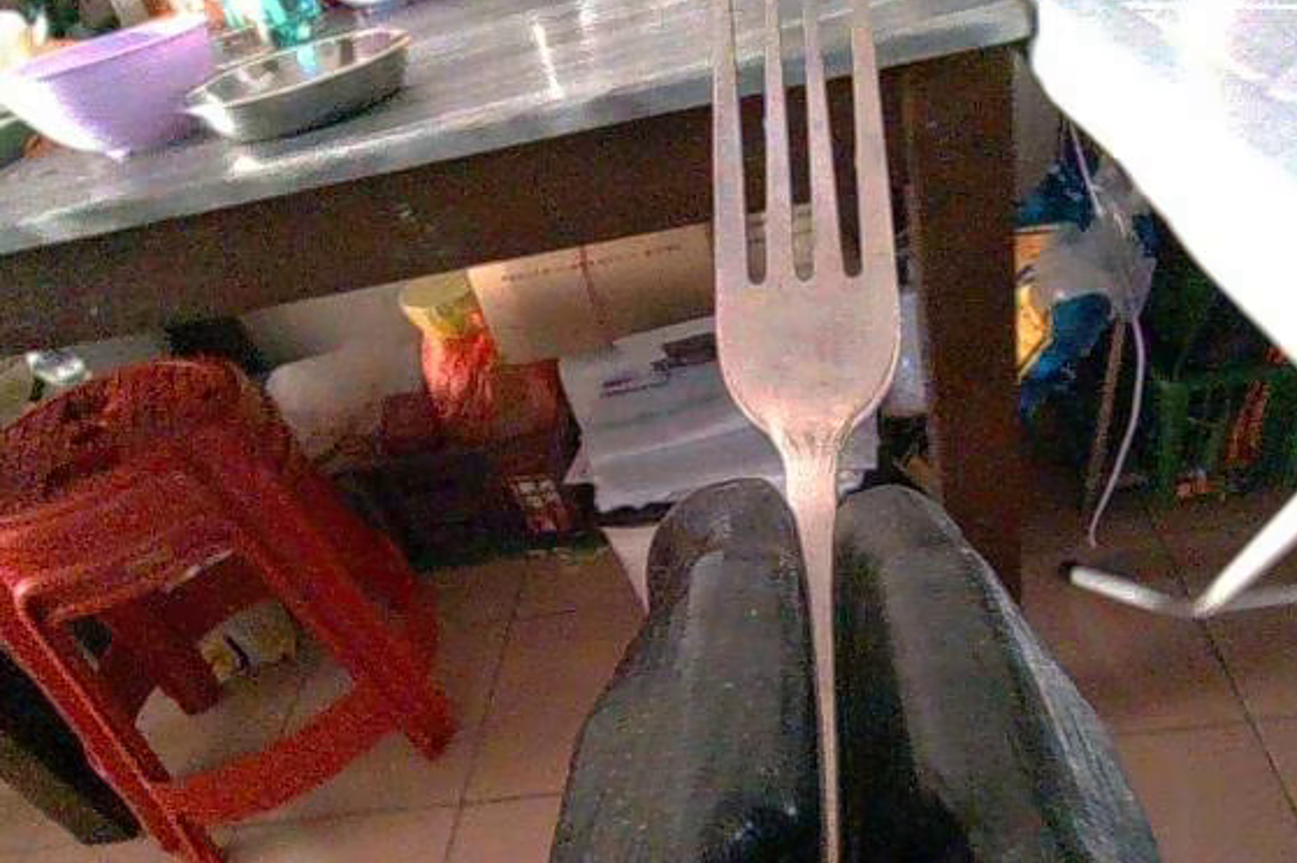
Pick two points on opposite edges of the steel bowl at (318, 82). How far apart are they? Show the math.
Real span: about 13.6 cm
Edge pixels: (201, 118), (405, 56)
Apparent span = sqrt((405 - 201)^2 + (118 - 56)^2) = 213 px
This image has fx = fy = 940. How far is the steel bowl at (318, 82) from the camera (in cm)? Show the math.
Distance = focal length * real span / apparent span = 940 * 13.6 / 213 = 60.0 cm
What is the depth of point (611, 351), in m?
1.167
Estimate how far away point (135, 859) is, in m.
1.099
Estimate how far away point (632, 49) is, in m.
0.586
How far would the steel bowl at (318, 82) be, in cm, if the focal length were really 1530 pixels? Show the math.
Distance = focal length * real span / apparent span = 1530 * 13.6 / 213 = 97.7 cm
